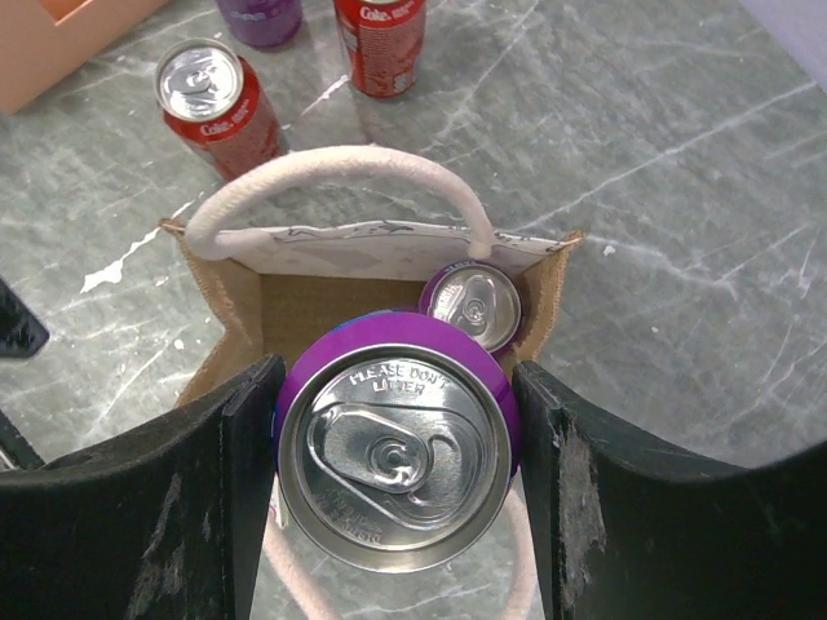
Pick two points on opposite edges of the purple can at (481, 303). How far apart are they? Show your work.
Real size ≈ 5.7 cm
Endpoints: (434, 277), (519, 324)
Size in the image = √((519 − 434)² + (324 − 277)²) = 97 px
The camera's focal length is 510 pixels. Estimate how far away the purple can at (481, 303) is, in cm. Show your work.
Distance = focal length × real size ÷ size in the image = 510 × 5.7 ÷ 97 = 30.0 cm
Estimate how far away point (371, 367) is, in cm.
12.1
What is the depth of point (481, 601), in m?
0.39
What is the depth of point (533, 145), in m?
0.43
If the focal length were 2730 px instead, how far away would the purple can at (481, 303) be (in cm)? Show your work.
Distance = focal length × real size ÷ size in the image = 2730 × 5.7 ÷ 97 = 160.4 cm
